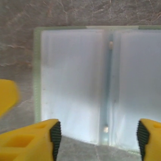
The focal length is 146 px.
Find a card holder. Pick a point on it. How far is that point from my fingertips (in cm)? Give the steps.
Where the fingertips would meet: at (98, 125), depth ≈ 9.3 cm
Card holder: at (119, 82), depth ≈ 11.6 cm
Ahead = object depth - fingertip depth = 11.6 - 9.3 = 2.3 cm
Right of the fingertips ≈ 1.6 cm
Down from the fingertips ≈ -2.5 cm
Straight-line distance = √(ahead² + right² + down²) = √(2.3² + 1.6² + (-2.5)²) = 3.8 cm
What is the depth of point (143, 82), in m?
0.110
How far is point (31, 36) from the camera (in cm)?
15.0
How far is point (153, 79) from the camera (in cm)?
10.8
